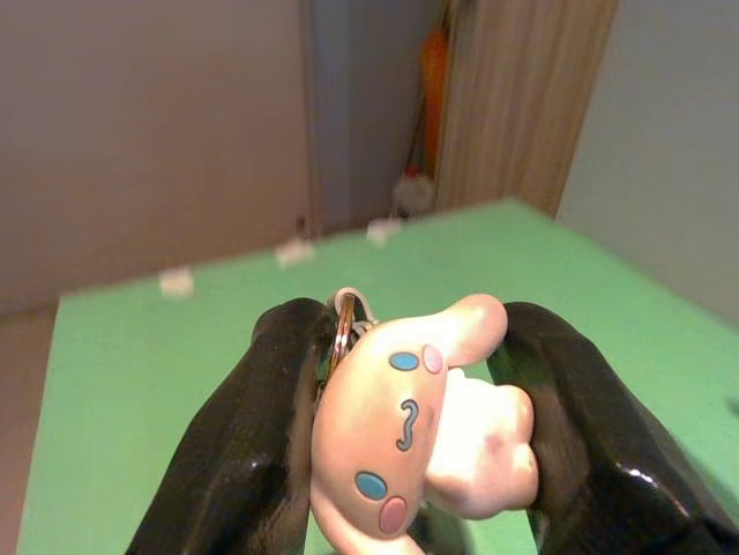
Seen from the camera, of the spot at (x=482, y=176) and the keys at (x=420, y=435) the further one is the spot at (x=482, y=176).
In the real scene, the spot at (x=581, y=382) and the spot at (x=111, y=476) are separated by 374mm, point to point.
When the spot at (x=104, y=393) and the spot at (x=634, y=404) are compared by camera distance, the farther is the spot at (x=104, y=393).
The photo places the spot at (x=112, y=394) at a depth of 403mm.
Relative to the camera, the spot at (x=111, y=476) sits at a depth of 340mm.
